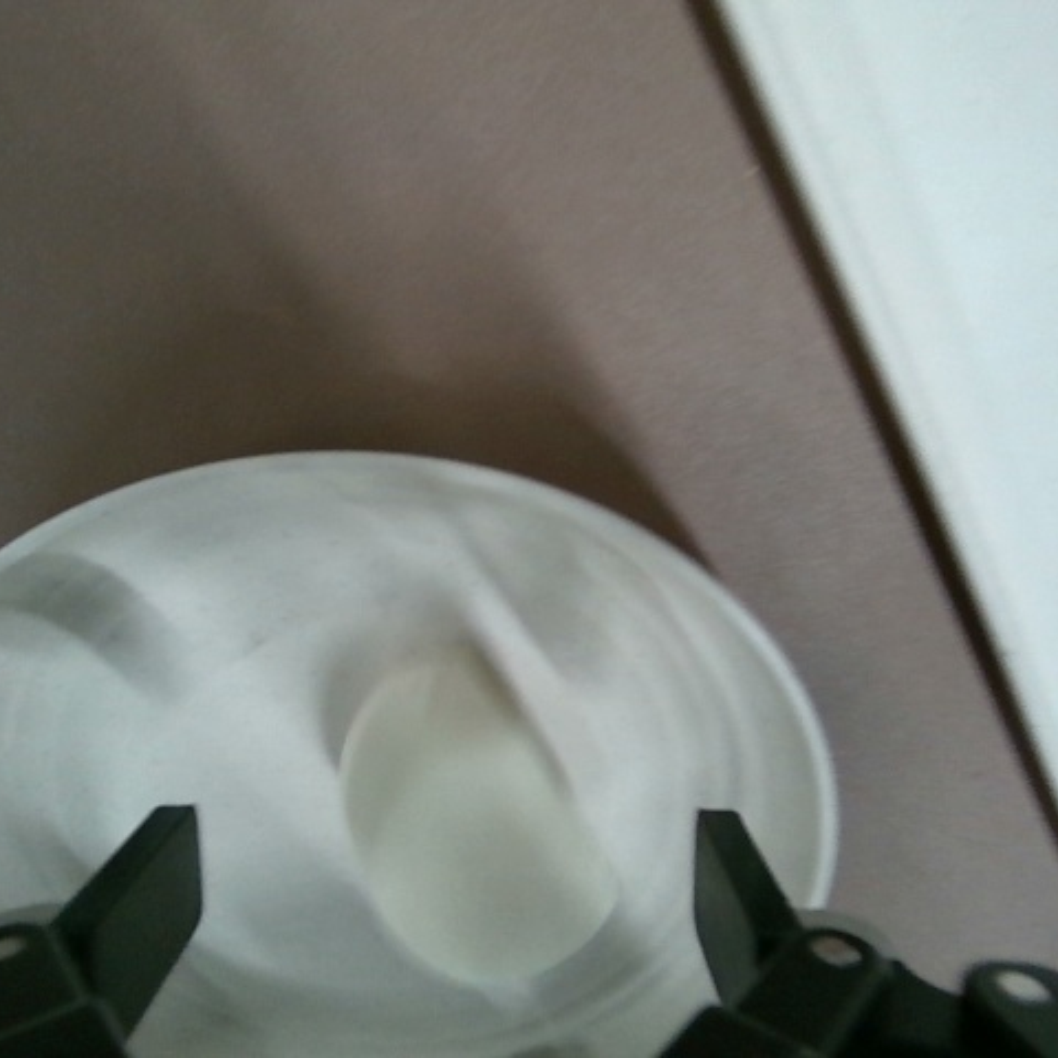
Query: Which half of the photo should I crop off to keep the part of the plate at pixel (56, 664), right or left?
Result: right
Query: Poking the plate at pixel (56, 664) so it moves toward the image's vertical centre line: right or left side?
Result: left
